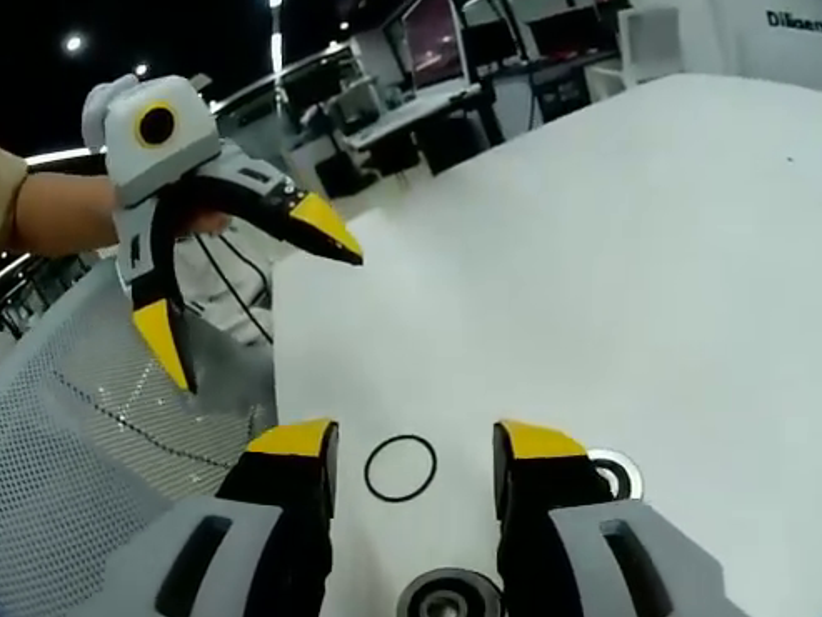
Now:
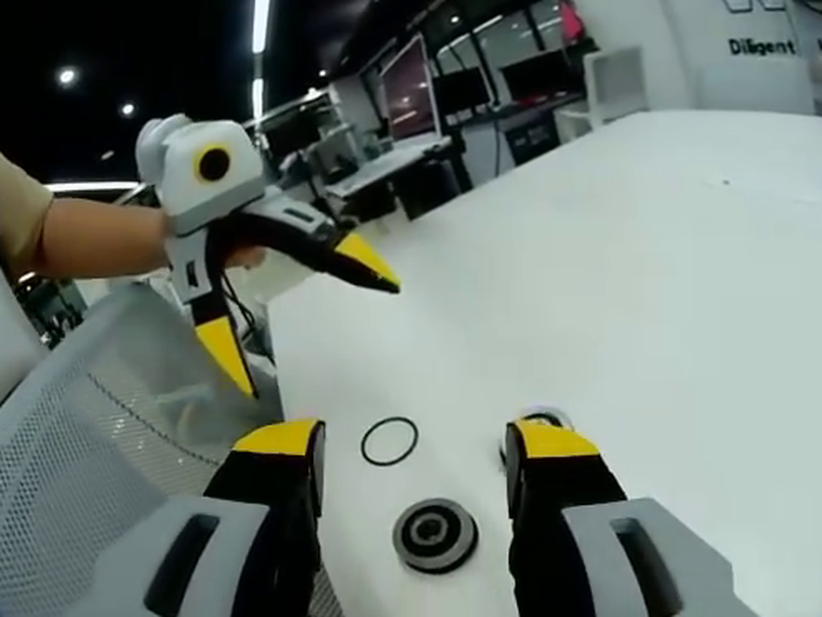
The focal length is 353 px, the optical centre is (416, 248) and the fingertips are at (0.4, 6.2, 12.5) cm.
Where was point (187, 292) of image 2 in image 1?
[130, 271]
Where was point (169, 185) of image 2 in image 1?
[111, 152]
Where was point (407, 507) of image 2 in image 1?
[416, 577]
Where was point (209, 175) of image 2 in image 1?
[151, 139]
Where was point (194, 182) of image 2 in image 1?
[136, 147]
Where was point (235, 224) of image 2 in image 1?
[189, 188]
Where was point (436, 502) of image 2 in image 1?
[453, 574]
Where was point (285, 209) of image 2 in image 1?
[241, 169]
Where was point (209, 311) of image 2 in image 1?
[151, 292]
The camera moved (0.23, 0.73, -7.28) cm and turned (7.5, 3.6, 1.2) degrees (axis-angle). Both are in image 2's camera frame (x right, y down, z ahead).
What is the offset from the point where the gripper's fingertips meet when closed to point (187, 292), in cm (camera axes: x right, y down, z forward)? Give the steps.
Match in image 1: (130, 271)
Lens distortion: too large to triangulate
Depth by eye ≈ 17.8 cm
Right of the camera ≈ -13.7 cm
Down from the camera ≈ 2.6 cm
From the fingertips = (right, down, depth) − fingertips = (-13.7, 2.6, 17.8) − (0.4, 6.2, 12.5) = (-14.1, -3.6, 5.3) cm
Between the fingers? no
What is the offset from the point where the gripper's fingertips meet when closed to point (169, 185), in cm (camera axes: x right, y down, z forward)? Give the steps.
Match in image 1: (111, 152)
Lens distortion: too large to triangulate
Depth by eye ≈ 18.4 cm
Right of the camera ≈ -15.9 cm
Down from the camera ≈ -4.0 cm
From the fingertips = (right, down, depth) − fingertips = (-15.9, -4.0, 18.4) − (0.4, 6.2, 12.5) = (-16.3, -10.2, 5.9) cm
Between the fingers? no
